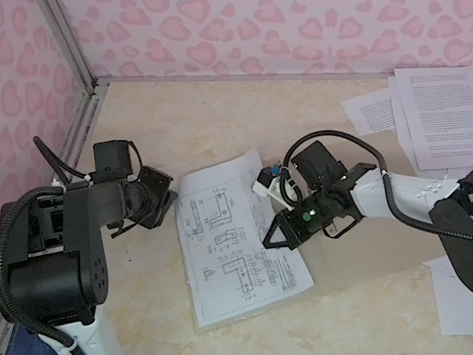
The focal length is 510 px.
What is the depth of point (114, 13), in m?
1.124
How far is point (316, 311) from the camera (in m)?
0.880
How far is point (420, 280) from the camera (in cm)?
91.1
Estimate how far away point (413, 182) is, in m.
0.686
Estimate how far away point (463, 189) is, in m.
0.630
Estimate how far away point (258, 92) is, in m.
1.212
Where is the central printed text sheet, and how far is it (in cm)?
(452, 120), 115.1 cm
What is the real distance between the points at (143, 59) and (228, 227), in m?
0.493
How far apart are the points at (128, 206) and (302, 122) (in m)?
0.476
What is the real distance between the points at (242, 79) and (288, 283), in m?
0.532
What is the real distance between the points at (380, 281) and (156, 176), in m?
0.445
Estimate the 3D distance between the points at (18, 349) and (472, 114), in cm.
98.8
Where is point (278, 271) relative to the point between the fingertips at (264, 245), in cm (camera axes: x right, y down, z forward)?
2.6, 4.1, -2.2
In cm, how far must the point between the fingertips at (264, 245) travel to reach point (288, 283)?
8.3
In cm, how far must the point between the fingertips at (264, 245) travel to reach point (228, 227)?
8.3
